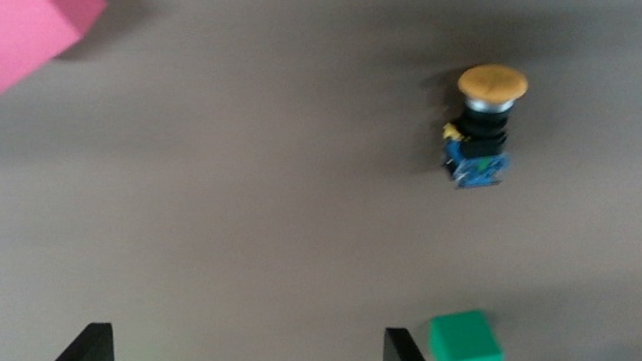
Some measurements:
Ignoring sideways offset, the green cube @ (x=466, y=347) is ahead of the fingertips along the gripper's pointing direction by 0.250 m.
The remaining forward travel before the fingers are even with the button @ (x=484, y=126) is 0.138 m.
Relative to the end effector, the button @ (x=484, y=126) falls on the right.
